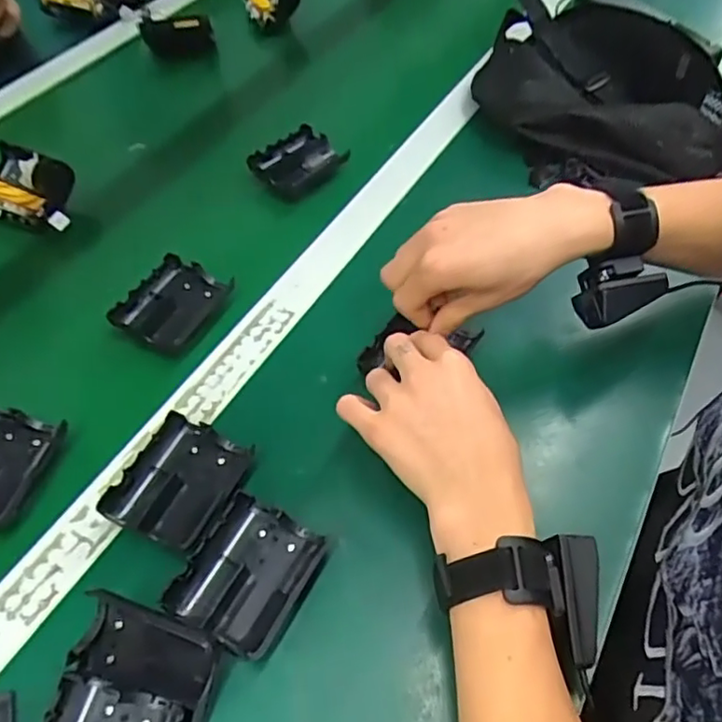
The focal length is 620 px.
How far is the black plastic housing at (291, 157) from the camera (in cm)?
61.7
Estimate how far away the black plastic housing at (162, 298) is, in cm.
50.2
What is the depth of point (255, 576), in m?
0.354
